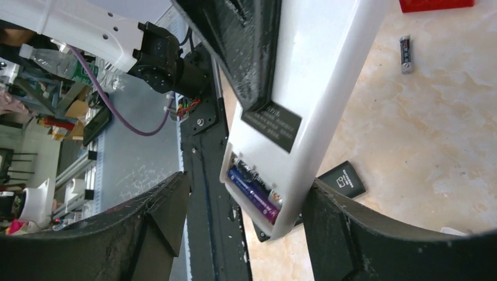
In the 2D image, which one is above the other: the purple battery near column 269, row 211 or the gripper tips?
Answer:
The gripper tips appear above the purple battery near column 269, row 211 in the 2D image.
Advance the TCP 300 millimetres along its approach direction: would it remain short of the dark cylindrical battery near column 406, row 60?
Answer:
No.
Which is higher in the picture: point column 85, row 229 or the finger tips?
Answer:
In the picture, the finger tips appear higher than point column 85, row 229.
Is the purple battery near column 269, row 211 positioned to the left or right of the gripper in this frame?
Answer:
Aligning the TCP with the purple battery near column 269, row 211 requires a shift to the right.
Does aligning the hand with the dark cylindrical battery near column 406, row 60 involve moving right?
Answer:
Yes.
